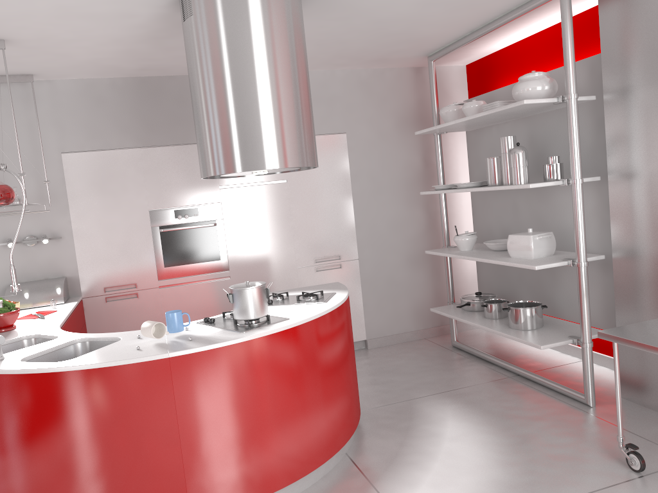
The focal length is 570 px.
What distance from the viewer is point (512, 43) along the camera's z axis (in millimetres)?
4839

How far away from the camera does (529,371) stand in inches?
164

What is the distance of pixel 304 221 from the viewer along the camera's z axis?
16.9ft

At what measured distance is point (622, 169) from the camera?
3.44 meters

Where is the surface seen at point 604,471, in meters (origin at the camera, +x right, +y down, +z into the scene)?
(1.37, 1.11, 2.82)

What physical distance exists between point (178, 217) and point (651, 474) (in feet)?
12.2

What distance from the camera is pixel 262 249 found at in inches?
198

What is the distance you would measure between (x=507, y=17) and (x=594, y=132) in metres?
0.98

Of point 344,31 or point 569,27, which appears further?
point 344,31

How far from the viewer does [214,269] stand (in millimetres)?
4918

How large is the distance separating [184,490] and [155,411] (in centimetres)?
39

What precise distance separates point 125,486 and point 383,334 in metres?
3.27

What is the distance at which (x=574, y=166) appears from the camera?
3447 mm

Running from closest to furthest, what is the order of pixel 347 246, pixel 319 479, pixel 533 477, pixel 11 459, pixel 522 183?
pixel 11 459 < pixel 533 477 < pixel 319 479 < pixel 522 183 < pixel 347 246

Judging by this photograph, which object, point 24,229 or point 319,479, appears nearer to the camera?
point 319,479

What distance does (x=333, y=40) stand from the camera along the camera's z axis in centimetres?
415

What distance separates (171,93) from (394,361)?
2948 millimetres

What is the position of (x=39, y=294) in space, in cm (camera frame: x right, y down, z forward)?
(-216, 36, 426)

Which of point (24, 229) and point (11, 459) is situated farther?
point (24, 229)

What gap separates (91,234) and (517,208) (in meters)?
3.44

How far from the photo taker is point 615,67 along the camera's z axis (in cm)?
340

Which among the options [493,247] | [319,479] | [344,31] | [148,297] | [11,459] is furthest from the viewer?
[148,297]

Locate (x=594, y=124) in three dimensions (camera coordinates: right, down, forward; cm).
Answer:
(172, -79, 370)
